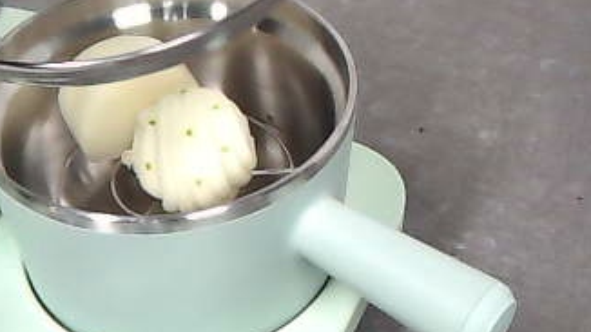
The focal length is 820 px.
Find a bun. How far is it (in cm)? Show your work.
Pixel: (153, 131)
Edge pixels: (141, 188), (243, 115)
Apparent size = sqrt((243 - 141)^2 + (188 - 115)^2) = 125 px
Physical size ≈ 5.3 cm
Depth = focal length * physical size / apparent size = 820 * 5.3 / 125 = 34.8 cm
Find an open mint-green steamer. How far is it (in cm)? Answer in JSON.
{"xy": [185, 273], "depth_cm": 30.6}
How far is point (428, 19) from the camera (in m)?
0.60
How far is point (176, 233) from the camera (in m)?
0.29
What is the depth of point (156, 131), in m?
0.34
